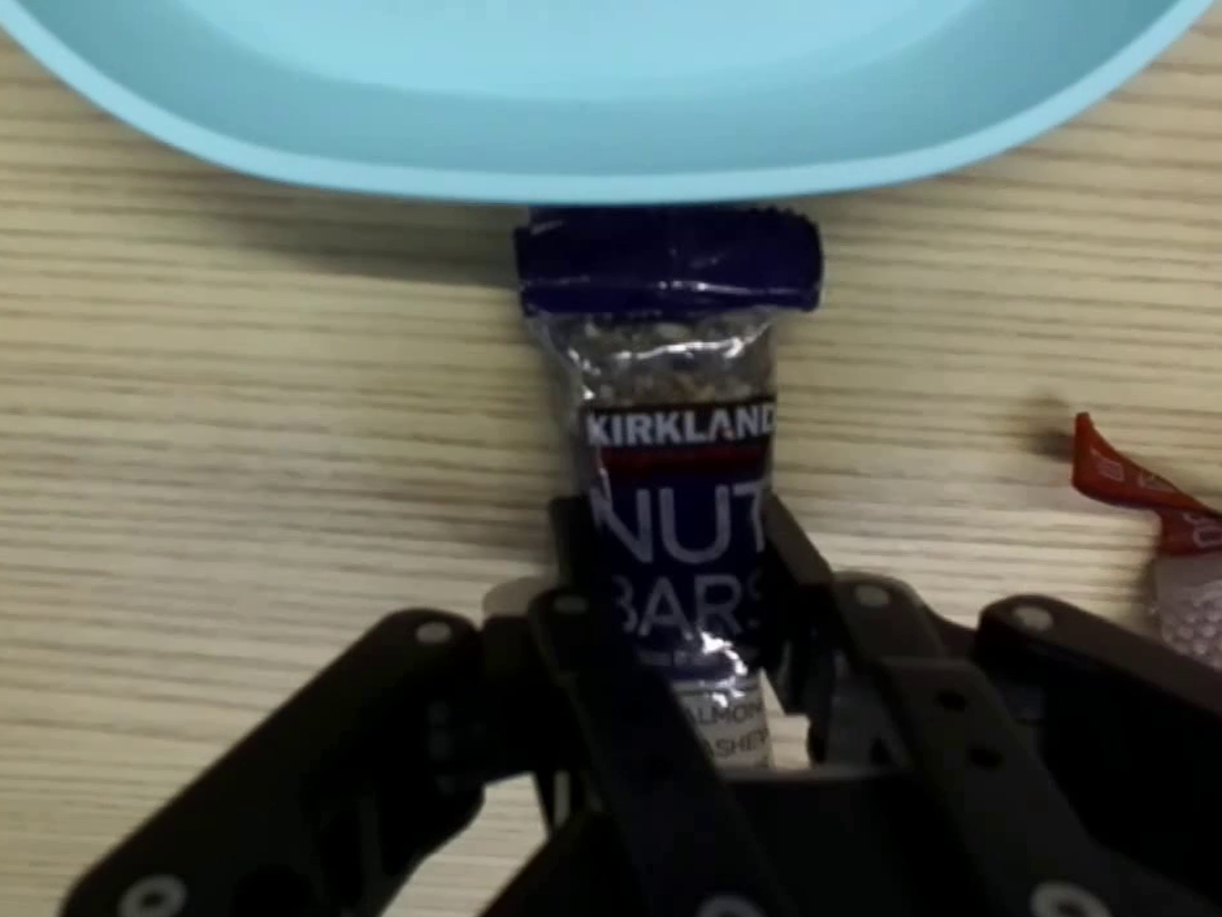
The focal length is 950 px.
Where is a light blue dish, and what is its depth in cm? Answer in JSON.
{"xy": [534, 102], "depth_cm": 15.6}
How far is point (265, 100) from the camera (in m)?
0.14
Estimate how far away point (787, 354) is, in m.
0.17
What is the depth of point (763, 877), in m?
0.07
